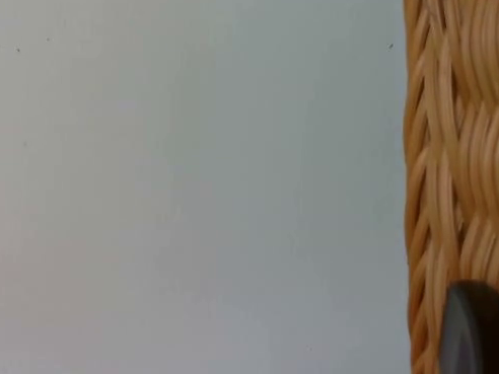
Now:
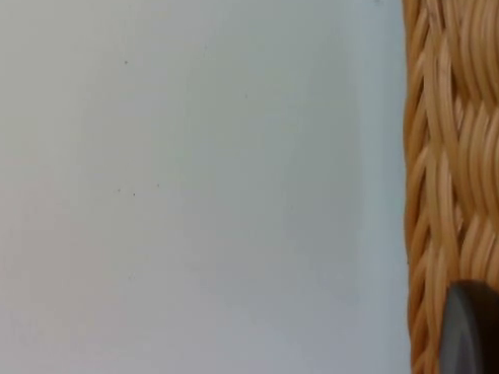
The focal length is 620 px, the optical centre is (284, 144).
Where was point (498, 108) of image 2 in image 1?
moved
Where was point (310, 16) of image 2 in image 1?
out of view
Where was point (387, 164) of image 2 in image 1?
[321, 20]
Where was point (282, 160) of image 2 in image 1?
[193, 17]
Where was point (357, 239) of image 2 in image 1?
[289, 102]
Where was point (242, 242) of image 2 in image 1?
[152, 108]
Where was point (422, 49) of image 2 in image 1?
moved
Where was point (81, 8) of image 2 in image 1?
out of view
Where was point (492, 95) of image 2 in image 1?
moved
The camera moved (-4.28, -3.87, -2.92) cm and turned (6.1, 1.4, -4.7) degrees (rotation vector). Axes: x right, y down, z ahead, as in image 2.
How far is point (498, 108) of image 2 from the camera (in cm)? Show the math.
Match in image 1: it moved, so can't triangulate
Depth: about 12.0 cm
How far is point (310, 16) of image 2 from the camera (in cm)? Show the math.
Match in image 1: out of view, so can't triangulate
Depth: about 33.1 cm
